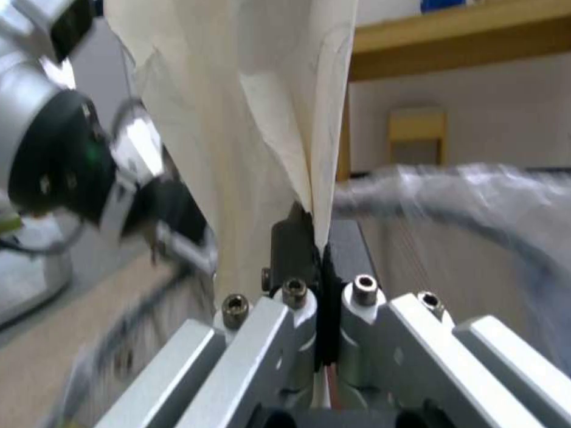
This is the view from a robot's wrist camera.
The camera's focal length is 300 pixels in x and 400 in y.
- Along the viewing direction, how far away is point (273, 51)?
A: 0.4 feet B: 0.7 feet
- A: 0.4 feet
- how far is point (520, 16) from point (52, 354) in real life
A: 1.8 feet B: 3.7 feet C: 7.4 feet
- C: 7.4 feet
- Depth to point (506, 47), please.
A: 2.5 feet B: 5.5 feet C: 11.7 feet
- B: 5.5 feet
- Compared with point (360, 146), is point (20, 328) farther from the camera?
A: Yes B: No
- B: No
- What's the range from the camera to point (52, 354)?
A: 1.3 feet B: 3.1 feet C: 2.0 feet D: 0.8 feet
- B: 3.1 feet
